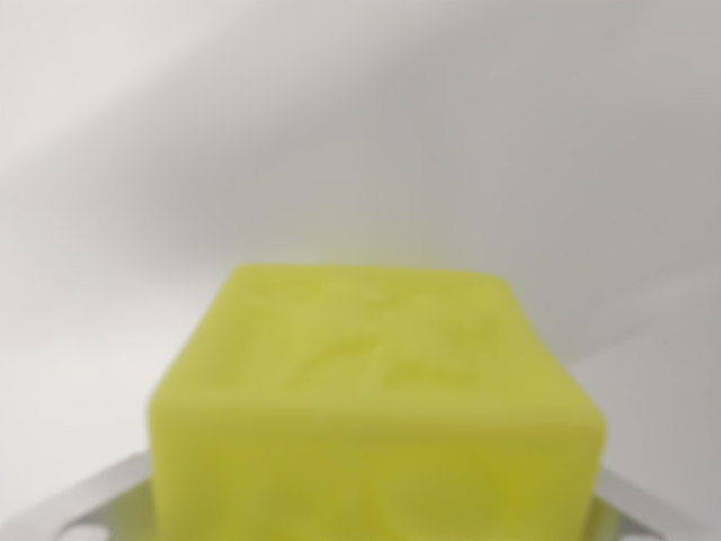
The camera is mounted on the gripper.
Camera-to-point x=371, y=186 range? No need to be exact.

13 cm

how far away is point x=187, y=177 from the camera in this shot
No need to be exact.

13 cm

Depth reading at point x=20, y=291? No need to be exact.

14 cm

What is the Euclidean distance between point x=371, y=186 and point x=20, y=291? No need to be exact.

9 cm

Estimate how far point x=603, y=30 lies from point x=650, y=158 in the physical scene. No need to be exact.

3 cm

What's the straight distance from point x=695, y=258 over to point x=187, y=177? No need to be exact.

12 cm

what depth is point x=100, y=316 at
No need to be exact.

14 cm

Guess how far point x=650, y=158 is from the lens. No need to be exact.

13 cm

